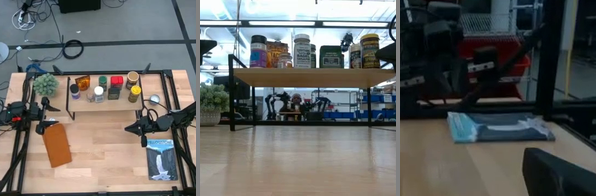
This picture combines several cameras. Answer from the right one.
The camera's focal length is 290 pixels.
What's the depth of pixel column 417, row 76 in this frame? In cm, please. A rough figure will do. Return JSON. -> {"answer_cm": 50}
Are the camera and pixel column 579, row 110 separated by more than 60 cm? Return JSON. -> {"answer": true}
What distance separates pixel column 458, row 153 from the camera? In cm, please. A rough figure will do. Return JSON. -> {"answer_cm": 56}
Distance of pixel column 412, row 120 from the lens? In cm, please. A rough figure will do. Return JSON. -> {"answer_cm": 73}
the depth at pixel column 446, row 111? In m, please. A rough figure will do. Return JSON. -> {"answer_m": 0.76}
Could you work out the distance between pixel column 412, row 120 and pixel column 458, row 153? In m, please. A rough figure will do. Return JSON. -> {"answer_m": 0.22}
